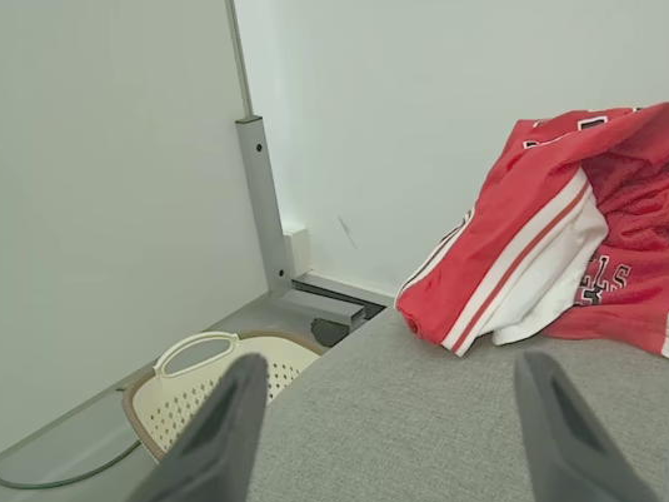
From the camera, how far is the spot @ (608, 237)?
38.5 centimetres

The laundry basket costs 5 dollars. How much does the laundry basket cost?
5 dollars

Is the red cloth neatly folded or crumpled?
The red cloth is crumpled.

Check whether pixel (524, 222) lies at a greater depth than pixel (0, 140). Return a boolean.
false

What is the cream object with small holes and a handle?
A plastic basket

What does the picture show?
A gripper's two fingers are over a grey fabric surface with crumpled red and white clothing on it, beside a cream basket and pale walls.

